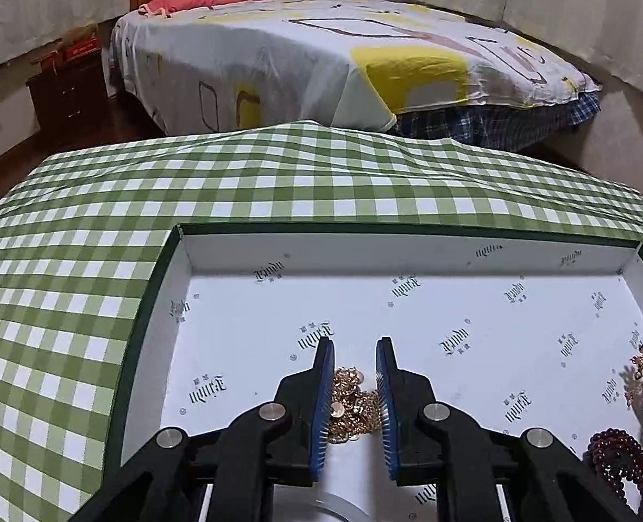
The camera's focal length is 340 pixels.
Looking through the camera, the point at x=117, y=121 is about 155cm away.
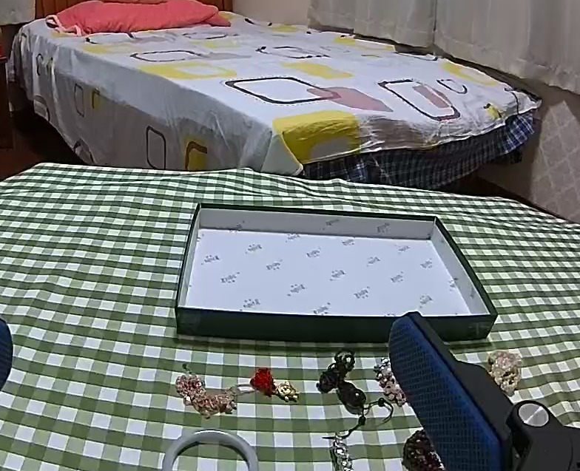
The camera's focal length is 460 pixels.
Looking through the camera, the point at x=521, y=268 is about 59cm away.
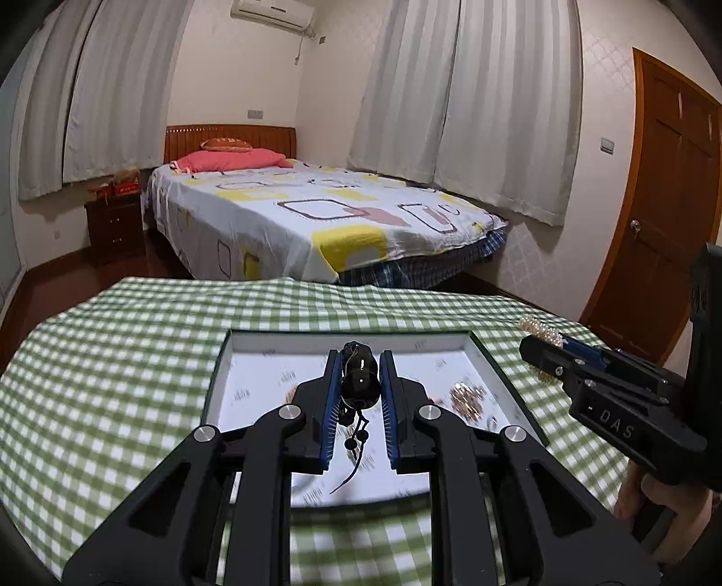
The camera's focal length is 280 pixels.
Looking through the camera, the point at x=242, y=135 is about 211cm away.
